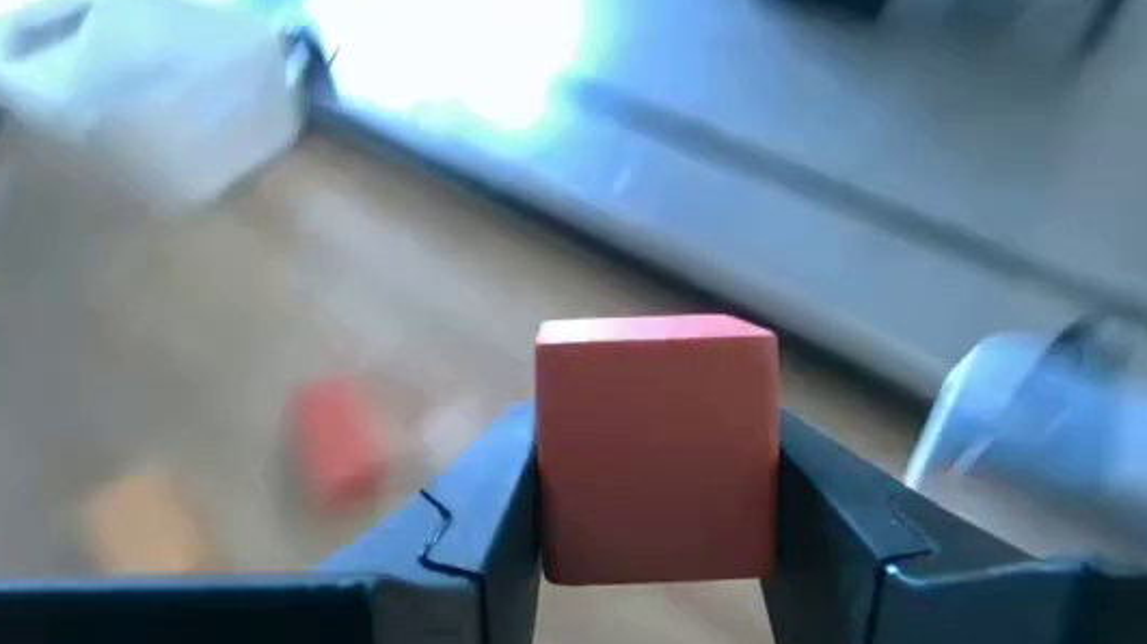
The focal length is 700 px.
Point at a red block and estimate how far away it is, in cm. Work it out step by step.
Position in the image: (342, 459)
Opposite edges: (297, 454), (376, 427)
Span in pixels = sqrt((376 - 297)^2 + (454 - 427)^2) = 83 px
True span: about 4.0 cm
Depth = focal length * true span / span in pixels = 700 * 4.0 / 83 = 33.7 cm
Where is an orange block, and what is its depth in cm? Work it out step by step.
Position in the image: (655, 383)
Opposite edges: (539, 453), (777, 445)
Span in pixels = sqrt((777 - 539)^2 + (453 - 445)^2) = 238 px
True span: about 2.9 cm
Depth = focal length * true span / span in pixels = 700 * 2.9 / 238 = 8.5 cm
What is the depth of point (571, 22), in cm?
257.0
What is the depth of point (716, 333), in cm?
8.9
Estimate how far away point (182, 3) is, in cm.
52.5
